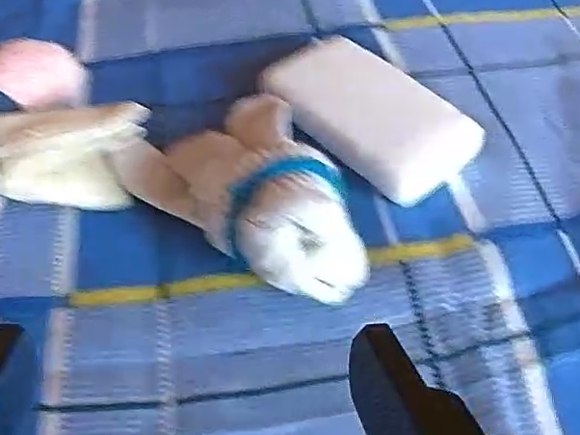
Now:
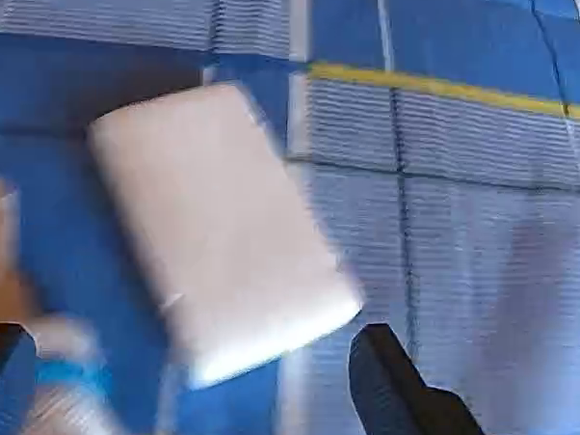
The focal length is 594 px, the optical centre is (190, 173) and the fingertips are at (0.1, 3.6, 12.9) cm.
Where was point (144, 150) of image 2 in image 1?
[307, 77]
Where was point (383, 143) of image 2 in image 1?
[451, 56]
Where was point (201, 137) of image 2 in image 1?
[341, 63]
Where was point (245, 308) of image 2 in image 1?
[415, 147]
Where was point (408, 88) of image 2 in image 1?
[452, 22]
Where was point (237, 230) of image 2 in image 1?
[390, 107]
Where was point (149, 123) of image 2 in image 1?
[304, 65]
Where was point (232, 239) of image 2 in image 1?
[389, 113]
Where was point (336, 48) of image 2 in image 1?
[396, 11]
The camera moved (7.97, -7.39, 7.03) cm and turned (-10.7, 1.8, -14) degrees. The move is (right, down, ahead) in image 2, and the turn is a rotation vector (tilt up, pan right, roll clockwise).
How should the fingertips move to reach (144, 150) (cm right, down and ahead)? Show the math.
Same point in image 1: (307, 77)
Lens distortion: small
Without the rotation = (307, 77) rotated by (10.7, -1.8, 14) degrees = (327, -9)
Disparity in x = 327 − 144 = 183 px
Pixels from centre = 327 − 190 = 137 px
Depth = (focal length × move right − pixels from centre × move ahead) ÷ disparity = (594 × 7.97 − 137 × 7.03) ÷ 183 = (4734.18 − 963.11) ÷ 183 = 3771.07 ÷ 183 = 20.6 cm
Right of the camera = (x − centre x) × depth ÷ focal length = (144 − 190) × 20.6 ÷ 594 = -1.6 cm
Down from the camera = (y − centre y) × depth ÷ focal length = (150 − 173) × 20.6 ÷ 594 = -0.8 cm
Offset = (right, down, depth) − fingertips = (-1.6, -0.8, 20.6) − (0.1, 3.6, 12.9) = (-1.7, -4.4, 7.7) cm
Would the fingertips close on that exact spot? no
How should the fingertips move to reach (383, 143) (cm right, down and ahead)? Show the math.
Same point in image 1: (451, 56)
Lens distortion: significant, but it mostly cancels in the depth
Without the rotation = (451, 56) rotated by (10.7, -1.8, 14) degrees = (475, 7)
Disparity in y = 7 − 143 = -136 px
Pixels from centre = 7 − 173 = -166 px
Depth = (focal length × move down − pixels from centre × move ahead) ÷ disparity = (594 × (-7.39) − (-166) × 7.03) ÷ (-136) = (-4389.66 − (-1166.98)) ÷ (-136) = -3222.68 ÷ (-136) = 23.7 cm
Right of the camera ≈ 8.0 cm
Down from the camera ≈ -1.3 cm
Offset = (right, down, depth) − fingertips = (8.0, -1.3, 23.7) − (0.1, 3.6, 12.9) = (7.9, -4.9, 10.8) cm
Would the fingertips close on that exact spot? no
